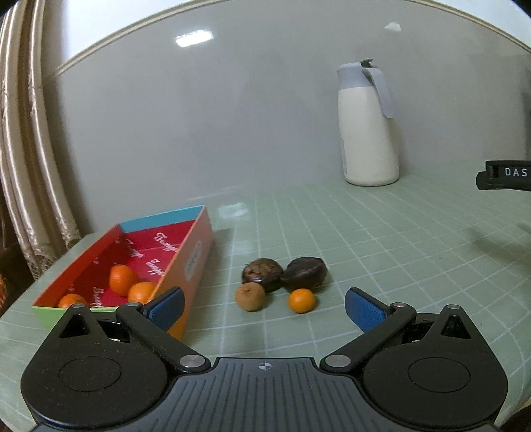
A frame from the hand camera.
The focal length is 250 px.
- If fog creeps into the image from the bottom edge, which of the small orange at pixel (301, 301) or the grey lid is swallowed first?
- The small orange.
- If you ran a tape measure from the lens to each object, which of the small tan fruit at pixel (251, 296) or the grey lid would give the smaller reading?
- The small tan fruit.
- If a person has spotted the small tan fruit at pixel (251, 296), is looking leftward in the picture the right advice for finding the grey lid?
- No.
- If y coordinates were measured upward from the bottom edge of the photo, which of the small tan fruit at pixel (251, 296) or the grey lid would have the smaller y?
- The small tan fruit.
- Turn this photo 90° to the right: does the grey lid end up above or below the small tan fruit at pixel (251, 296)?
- Below.
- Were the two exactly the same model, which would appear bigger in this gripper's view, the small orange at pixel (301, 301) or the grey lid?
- The small orange.
